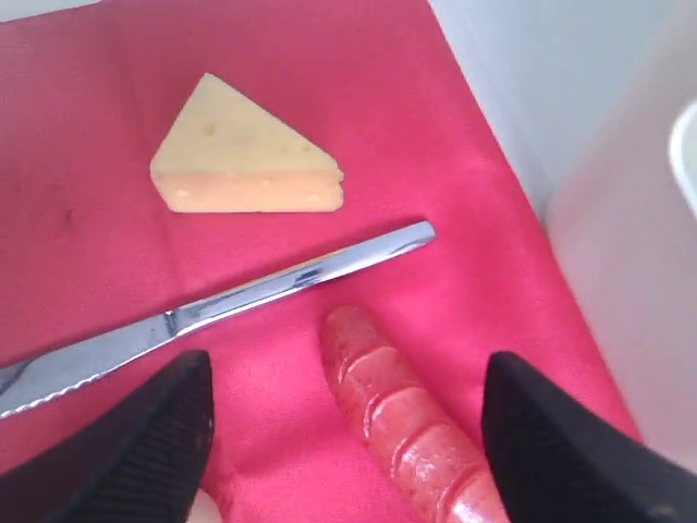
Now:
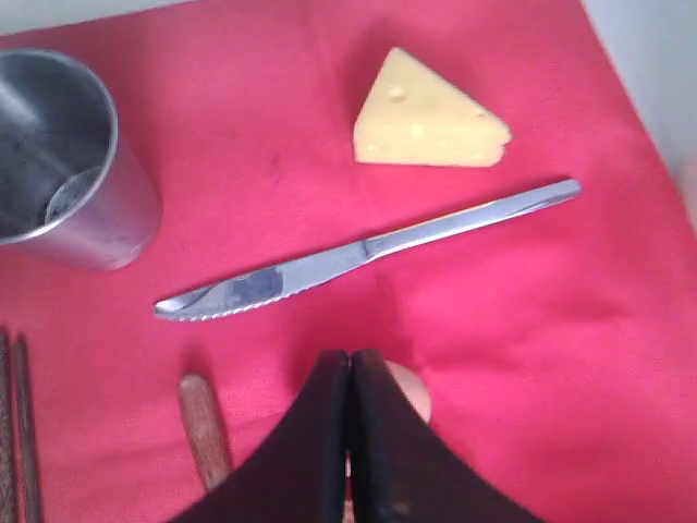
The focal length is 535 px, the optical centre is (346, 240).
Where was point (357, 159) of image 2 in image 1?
[173, 208]
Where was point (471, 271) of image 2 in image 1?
[309, 339]
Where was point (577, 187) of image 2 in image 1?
[431, 232]
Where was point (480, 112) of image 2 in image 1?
[305, 146]
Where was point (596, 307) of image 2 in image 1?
[457, 374]
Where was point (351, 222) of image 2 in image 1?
[161, 287]
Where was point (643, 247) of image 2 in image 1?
[508, 297]
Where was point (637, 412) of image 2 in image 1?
hidden
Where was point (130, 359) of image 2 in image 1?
out of view
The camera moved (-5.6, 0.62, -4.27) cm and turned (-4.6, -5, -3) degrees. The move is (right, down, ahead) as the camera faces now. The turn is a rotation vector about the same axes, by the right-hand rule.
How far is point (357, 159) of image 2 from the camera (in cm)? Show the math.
Match in image 1: (173, 208)
Lens distortion: small
Without the rotation = (173, 208) rotated by (4.6, 5, 3) degrees = (225, 158)
Disparity in x = 225 - 357 = -132 px
Pixels from centre = 225 - 346 = -121 px
Depth = (focal length * move right - pixels from centre * move ahead) / disparity = (535 * (-5.6) - (-121) * (-4.27)) / (-132) = (-2996 - 516.67) / (-132) = -3512.67 / (-132) = 26.6 cm
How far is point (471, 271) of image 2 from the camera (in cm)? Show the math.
Match in image 1: (309, 339)
Lens distortion: small
Without the rotation = (309, 339) rotated by (4.6, 5, 3) degrees = (352, 294)
Disparity in x = 352 - 471 = -119 px
Pixels from centre = 352 - 346 = 6 px
Depth = (focal length * move right - pixels from centre * move ahead) / disparity = (535 * (-5.6) - 6 * (-4.27)) / (-119) = (-2996 - (-25.62)) / (-119) = -2970.38 / (-119) = 25.0 cm
